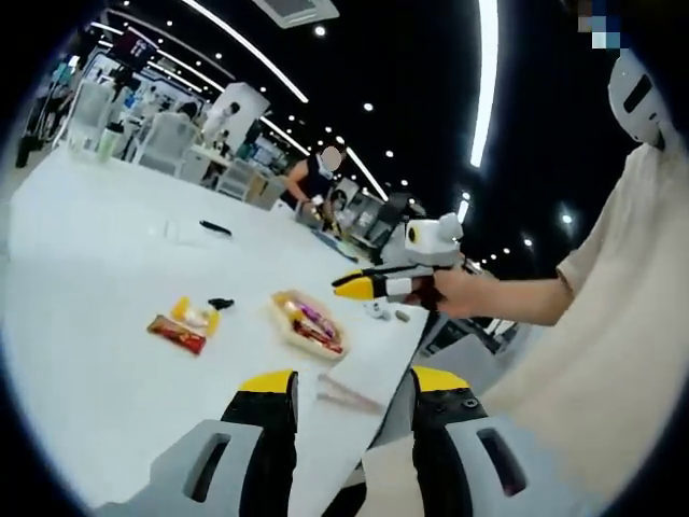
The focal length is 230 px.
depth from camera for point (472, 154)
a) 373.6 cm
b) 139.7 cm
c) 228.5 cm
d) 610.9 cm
c
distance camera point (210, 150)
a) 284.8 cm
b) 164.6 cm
a
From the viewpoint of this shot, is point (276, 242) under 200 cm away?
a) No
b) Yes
b
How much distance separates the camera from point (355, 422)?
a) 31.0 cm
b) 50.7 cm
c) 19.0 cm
a
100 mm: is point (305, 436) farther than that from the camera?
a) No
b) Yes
b
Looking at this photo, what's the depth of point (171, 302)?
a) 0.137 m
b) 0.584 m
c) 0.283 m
c
